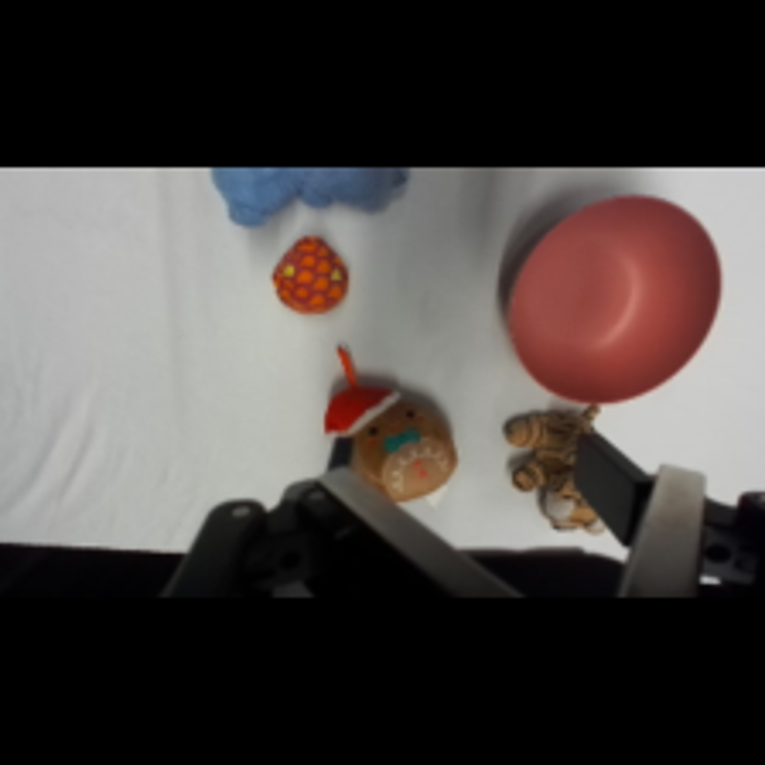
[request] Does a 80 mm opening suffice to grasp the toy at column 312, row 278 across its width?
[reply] Yep.
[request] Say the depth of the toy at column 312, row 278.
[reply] ~349 mm.
